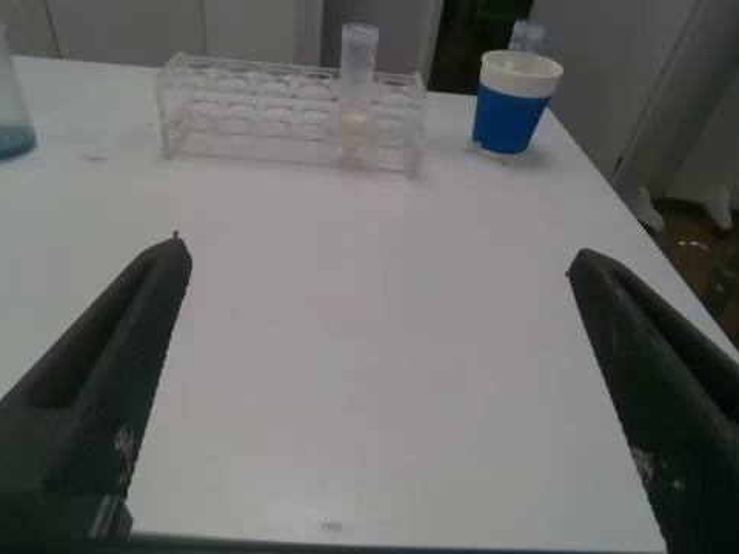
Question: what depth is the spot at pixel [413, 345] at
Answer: 31.2 cm from the camera.

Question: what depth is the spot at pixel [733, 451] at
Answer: 7.3 cm from the camera.

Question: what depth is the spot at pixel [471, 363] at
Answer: 30.6 cm from the camera.

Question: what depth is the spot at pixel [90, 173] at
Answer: 42.3 cm from the camera.

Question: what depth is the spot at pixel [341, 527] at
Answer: 22.0 cm from the camera.

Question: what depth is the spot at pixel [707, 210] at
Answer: 192.1 cm from the camera.

